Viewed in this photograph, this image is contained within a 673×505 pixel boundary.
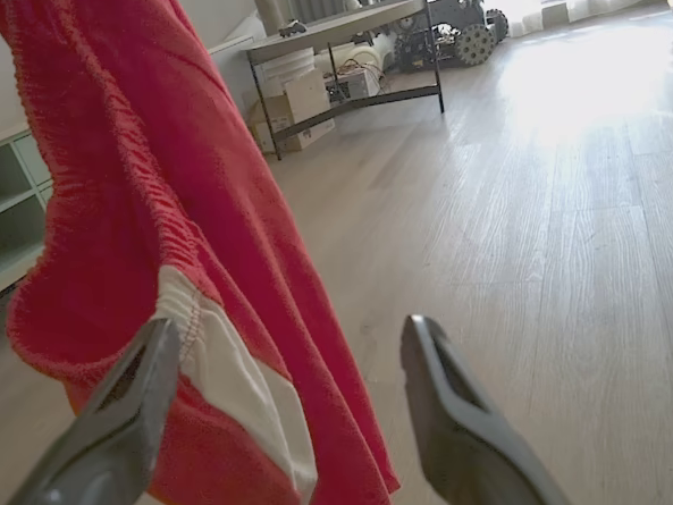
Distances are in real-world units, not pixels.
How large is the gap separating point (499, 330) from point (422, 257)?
0.34 m

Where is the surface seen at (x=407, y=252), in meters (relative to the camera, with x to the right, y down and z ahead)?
(0.164, 0.002, 1.336)

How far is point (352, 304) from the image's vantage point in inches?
46.52

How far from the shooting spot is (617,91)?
2001 mm

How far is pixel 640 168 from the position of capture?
1.40 metres

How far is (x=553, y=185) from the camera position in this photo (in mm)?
1453

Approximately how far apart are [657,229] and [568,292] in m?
0.27

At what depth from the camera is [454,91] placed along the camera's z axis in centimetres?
266.6

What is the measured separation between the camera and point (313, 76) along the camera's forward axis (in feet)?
8.23

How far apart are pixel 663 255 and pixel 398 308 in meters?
0.48

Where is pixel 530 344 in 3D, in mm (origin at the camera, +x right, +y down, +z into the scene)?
(307, 148, 936)

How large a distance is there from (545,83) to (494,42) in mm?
962

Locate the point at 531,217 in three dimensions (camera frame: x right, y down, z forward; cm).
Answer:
(44.1, -7.9, 133.3)

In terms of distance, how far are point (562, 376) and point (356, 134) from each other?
5.763 feet

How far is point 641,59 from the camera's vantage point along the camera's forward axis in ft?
7.45

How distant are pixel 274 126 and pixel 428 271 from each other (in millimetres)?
1355

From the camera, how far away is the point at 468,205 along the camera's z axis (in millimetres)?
1475

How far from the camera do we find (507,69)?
9.054 ft
